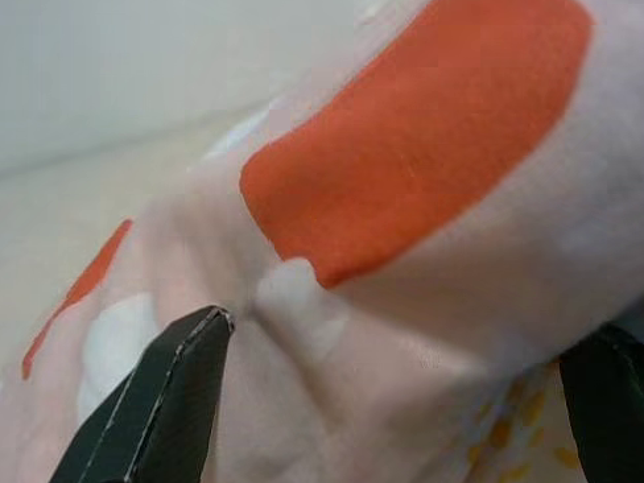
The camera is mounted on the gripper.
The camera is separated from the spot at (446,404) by 8.3 centimeters.
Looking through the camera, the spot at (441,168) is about 6.9 centimeters away.
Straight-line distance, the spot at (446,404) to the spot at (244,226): 4.8 centimeters.
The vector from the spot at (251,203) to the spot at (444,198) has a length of 4.1 centimeters.
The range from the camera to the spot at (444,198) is 6.9 centimeters.
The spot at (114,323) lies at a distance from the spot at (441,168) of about 9.9 centimeters.
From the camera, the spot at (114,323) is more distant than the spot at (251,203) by 3.7 centimeters.
